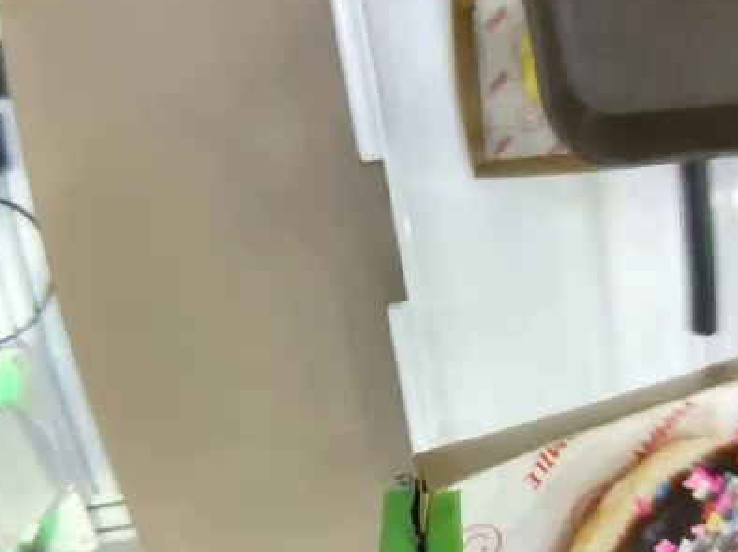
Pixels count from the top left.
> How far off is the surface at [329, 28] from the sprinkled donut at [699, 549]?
39.0 cm
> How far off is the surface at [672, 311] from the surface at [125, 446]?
43.6 cm
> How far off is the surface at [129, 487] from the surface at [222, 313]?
16.7 cm
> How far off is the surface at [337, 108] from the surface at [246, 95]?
6.3 cm
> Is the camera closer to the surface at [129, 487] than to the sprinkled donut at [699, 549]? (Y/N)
N
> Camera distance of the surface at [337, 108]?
45.0 cm
